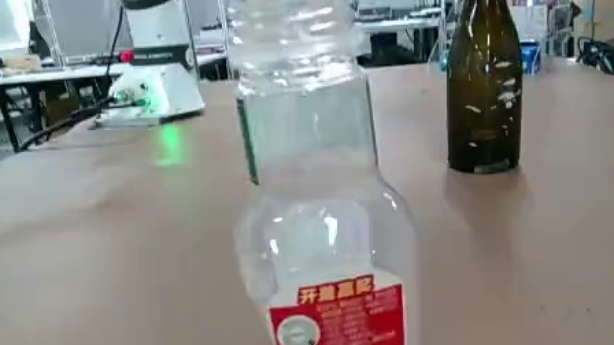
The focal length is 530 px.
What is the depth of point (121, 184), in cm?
70.5
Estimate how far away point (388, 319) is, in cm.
16.5
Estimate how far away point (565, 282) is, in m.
0.38
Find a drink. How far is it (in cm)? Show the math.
Location: (325, 234)
Edges: (246, 283), (414, 250)
Apparent span = sqrt((414 - 246)**2 + (283 - 250)**2) = 171 px
True span ~ 5.4 cm
Distance = focal length * true span / apparent span = 530 * 5.4 / 171 = 16.7 cm
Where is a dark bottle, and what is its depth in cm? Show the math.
Location: (484, 70)
Edges: (455, 32), (516, 32)
Apparent span = 516 - 455 = 61 px
True span ~ 6.6 cm
Distance = focal length * true span / apparent span = 530 * 6.6 / 61 = 57.3 cm
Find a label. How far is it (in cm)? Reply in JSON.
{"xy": [340, 340], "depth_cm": 16.3}
